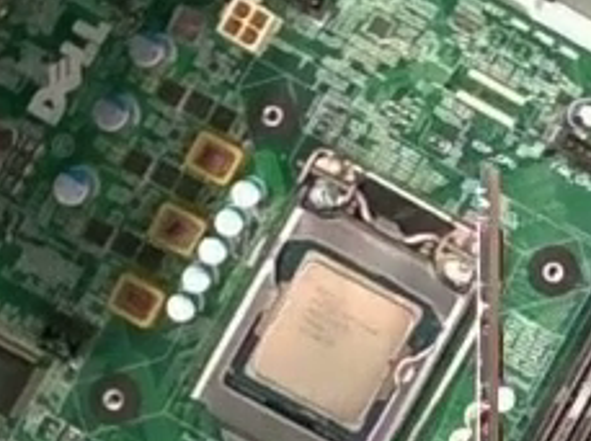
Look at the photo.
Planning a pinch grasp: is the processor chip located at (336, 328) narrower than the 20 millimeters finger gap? No
